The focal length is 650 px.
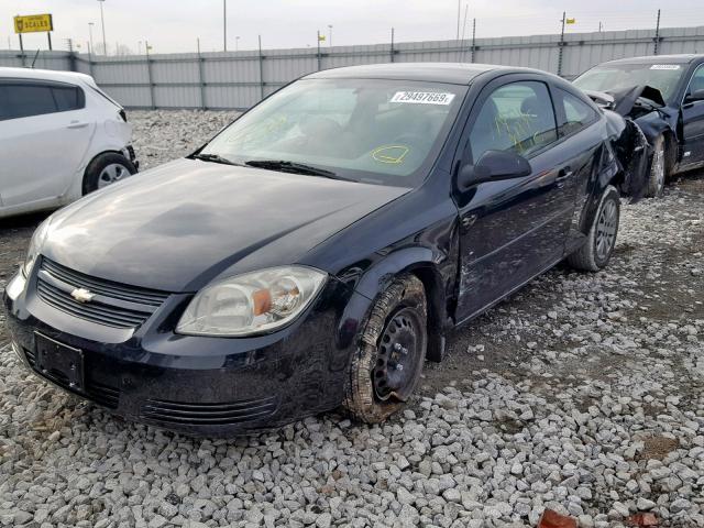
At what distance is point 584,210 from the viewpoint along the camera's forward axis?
15.3ft

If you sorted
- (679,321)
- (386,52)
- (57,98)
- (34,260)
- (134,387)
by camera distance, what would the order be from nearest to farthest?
(134,387) → (34,260) → (679,321) → (57,98) → (386,52)

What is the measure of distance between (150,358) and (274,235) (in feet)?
2.24

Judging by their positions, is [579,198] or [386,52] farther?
[386,52]

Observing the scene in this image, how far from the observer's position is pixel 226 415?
2416 millimetres

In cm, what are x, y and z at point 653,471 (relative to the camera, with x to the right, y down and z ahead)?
(126, 87, 271)

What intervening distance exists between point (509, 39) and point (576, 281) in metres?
16.3

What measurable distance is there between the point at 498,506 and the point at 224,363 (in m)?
1.19

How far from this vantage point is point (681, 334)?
13.5 ft

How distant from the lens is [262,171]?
3.37m

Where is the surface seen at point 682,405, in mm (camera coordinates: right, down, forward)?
(1663, 711, 3252)

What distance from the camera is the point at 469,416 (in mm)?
3115

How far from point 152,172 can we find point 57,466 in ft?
5.42

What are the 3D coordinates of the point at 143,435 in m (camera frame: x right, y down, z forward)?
(-0.92, 0.76, 2.86)

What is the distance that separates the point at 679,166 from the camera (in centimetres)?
825

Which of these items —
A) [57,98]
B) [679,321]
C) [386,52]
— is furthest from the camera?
[386,52]

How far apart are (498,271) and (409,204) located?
3.04ft

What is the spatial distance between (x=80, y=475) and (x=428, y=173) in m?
2.03

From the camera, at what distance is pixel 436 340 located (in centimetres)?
328

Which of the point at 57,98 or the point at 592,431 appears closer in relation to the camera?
the point at 592,431

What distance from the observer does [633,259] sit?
5676mm

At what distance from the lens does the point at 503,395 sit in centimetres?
333

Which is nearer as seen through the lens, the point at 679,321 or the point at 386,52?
the point at 679,321
